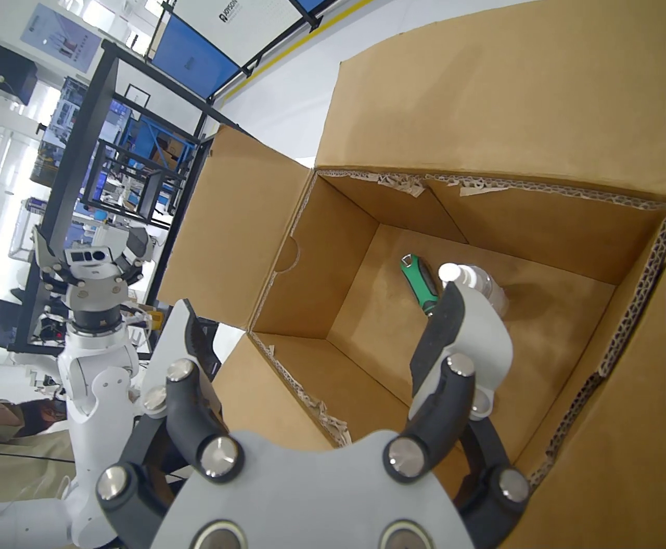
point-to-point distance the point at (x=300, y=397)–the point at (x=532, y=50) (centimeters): 33.3
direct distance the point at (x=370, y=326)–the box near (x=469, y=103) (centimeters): 29.8
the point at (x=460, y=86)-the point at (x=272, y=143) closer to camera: point at (x=460, y=86)
